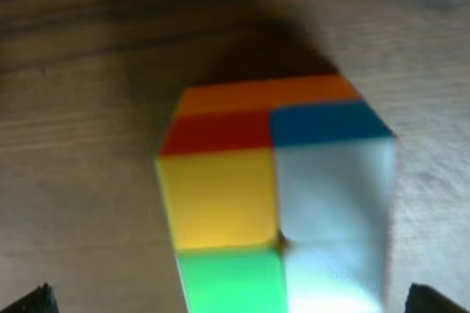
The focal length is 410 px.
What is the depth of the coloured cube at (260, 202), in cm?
8.9
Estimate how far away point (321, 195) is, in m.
0.087
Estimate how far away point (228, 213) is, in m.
0.089
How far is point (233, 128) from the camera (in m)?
0.094
